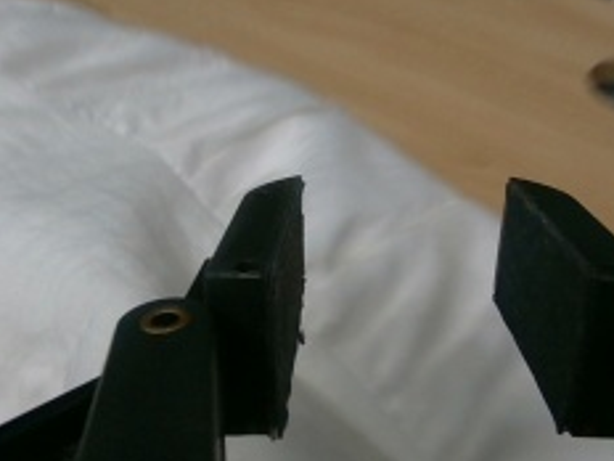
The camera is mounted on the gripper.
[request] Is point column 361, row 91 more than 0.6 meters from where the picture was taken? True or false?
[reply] False.
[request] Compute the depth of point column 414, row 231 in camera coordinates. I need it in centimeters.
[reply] 24.9 centimeters or so.
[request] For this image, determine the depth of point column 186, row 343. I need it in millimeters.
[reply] Looks like 70 millimeters.
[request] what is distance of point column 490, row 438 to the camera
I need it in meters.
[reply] The camera is 0.192 meters from point column 490, row 438.
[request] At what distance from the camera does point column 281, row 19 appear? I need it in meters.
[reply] That's 0.369 meters.
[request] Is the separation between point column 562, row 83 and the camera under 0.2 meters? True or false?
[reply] False.
